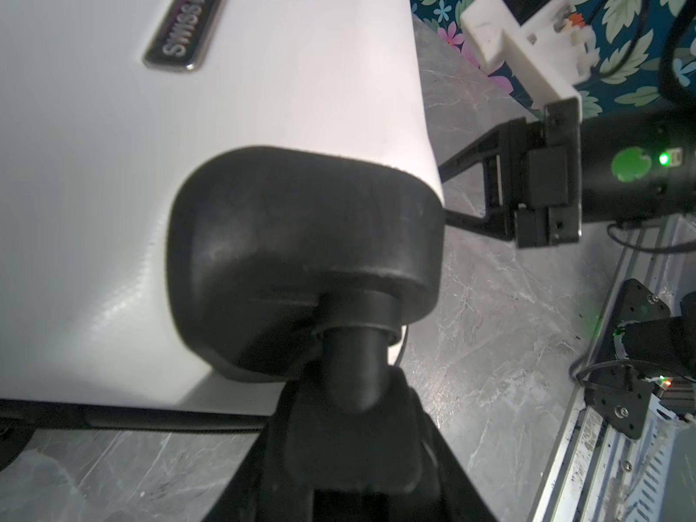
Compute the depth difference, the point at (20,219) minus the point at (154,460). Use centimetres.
-17.3 centimeters
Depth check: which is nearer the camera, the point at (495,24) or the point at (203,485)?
the point at (495,24)
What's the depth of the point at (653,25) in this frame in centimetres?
40.4 centimeters
